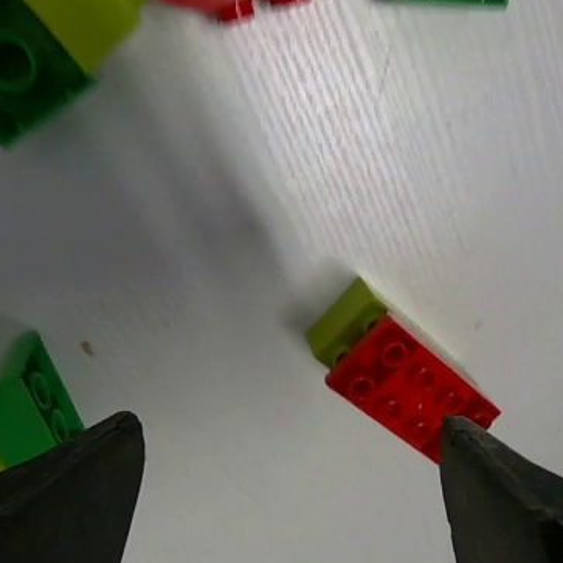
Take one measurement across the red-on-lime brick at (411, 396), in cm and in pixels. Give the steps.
Actual size ≈ 3.0 cm
Edges: (387, 425), (442, 360)
Size in the image = sqrt((442 - 387)^2 + (425 - 360)^2) = 85 px
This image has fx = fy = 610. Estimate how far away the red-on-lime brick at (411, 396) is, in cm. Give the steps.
Depth = focal length * actual size / size in the image = 610 * 3.0 / 85 = 21.5 cm
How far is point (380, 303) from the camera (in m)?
0.214
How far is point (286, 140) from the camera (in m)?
0.200
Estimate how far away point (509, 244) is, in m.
0.237
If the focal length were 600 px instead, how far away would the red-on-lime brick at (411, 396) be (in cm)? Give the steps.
Depth = focal length * actual size / size in the image = 600 * 3.0 / 85 = 21.2 cm
